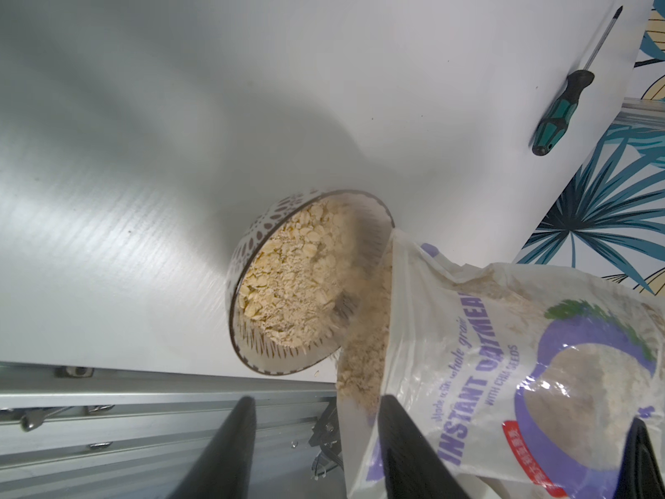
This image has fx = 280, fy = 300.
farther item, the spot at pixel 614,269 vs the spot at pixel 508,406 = spot at pixel 614,269
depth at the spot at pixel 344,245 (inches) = 7.1
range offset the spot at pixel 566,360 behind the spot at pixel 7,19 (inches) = 2.3
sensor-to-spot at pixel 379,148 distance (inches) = 8.6
